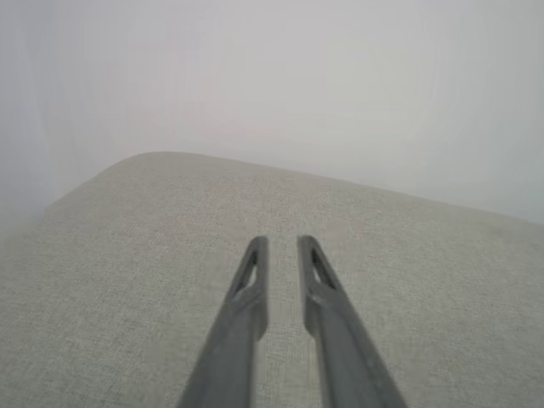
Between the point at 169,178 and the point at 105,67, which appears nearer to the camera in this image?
the point at 169,178

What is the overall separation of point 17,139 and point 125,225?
0.640 m

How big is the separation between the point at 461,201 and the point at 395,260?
45.4cm

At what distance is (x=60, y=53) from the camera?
0.634 metres

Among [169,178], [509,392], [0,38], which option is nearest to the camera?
[509,392]

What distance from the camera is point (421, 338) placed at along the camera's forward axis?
24.9 cm

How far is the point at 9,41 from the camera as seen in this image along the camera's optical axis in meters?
0.633

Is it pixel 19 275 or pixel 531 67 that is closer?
pixel 19 275

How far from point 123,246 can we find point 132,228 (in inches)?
1.23

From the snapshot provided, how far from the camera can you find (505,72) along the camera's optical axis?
53.5 cm

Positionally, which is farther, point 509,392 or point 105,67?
point 105,67

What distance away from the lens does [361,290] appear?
28.4cm

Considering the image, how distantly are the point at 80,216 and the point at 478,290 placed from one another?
42.9cm

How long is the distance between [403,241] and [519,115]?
441 mm

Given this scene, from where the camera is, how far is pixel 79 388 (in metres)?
0.198

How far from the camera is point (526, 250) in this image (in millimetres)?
377

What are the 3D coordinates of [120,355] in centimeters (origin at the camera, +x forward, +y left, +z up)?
(21.8, 10.5, -10.4)

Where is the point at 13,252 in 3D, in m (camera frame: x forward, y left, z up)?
(0.298, 0.245, -0.046)

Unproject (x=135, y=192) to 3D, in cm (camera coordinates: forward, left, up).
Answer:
(40.6, 17.6, 1.5)

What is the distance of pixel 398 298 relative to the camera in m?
0.281

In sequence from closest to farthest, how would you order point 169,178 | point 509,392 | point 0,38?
1. point 509,392
2. point 169,178
3. point 0,38

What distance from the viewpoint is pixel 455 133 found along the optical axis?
1.982ft

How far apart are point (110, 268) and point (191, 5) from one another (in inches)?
19.65
